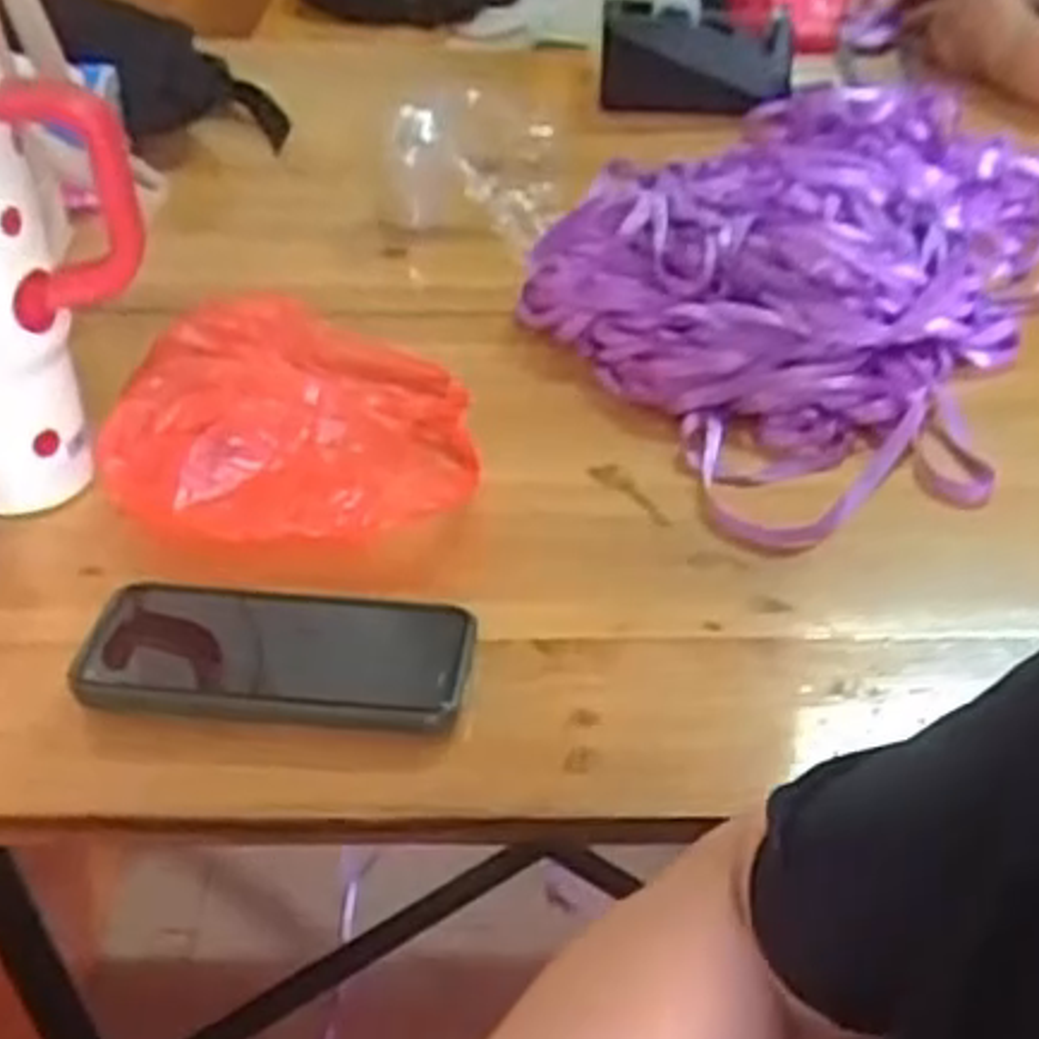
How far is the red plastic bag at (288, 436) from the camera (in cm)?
68.3
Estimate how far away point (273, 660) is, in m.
0.57
